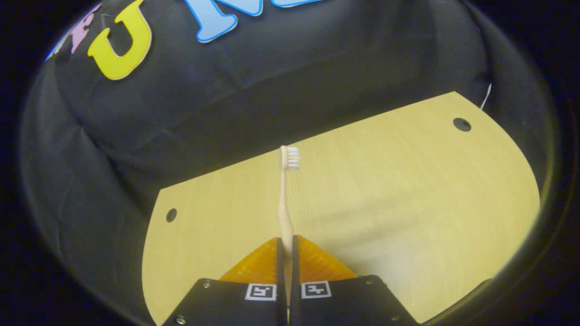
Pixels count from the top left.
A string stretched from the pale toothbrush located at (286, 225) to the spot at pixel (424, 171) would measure 0.297 meters.
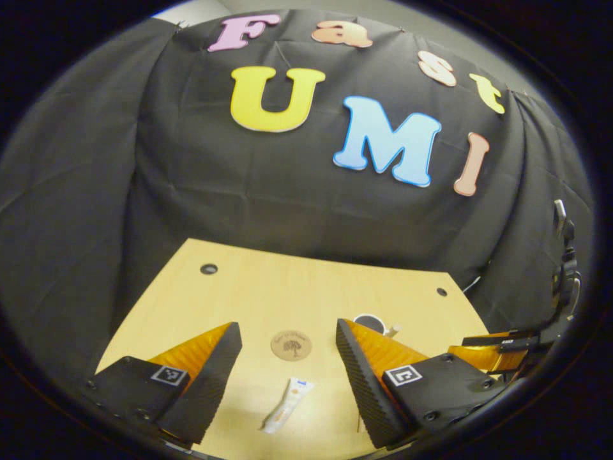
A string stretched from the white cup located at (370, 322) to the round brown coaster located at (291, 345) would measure 0.192 meters.
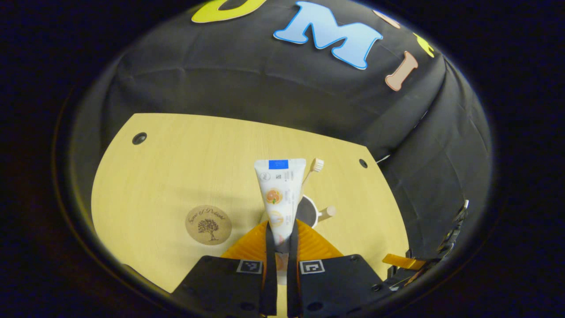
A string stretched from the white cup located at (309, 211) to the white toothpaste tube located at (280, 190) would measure 0.193 meters.
